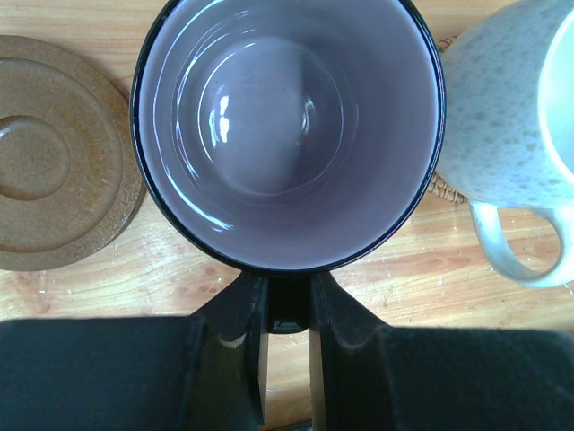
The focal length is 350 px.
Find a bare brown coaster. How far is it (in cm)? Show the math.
Pixel: (54, 171)
Edge pixels: (72, 53), (72, 262)
Size in the image = 262 - 53 = 209 px
Real size ≈ 10.0 cm
Distance = focal length * real size / size in the image = 350 * 10.0 / 209 = 16.7 cm
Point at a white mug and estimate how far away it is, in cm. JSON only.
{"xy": [502, 117], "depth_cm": 13.0}
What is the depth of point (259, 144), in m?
0.13
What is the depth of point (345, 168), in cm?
13.1
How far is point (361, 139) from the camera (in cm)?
12.9
